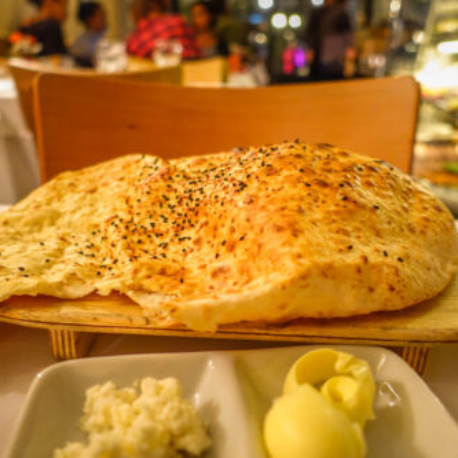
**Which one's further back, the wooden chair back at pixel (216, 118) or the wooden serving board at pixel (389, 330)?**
The wooden chair back

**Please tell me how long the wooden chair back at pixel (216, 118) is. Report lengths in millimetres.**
Roughly 381 millimetres

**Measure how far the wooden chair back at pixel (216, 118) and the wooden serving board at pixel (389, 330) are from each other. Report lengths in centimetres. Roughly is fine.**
Roughly 34 centimetres

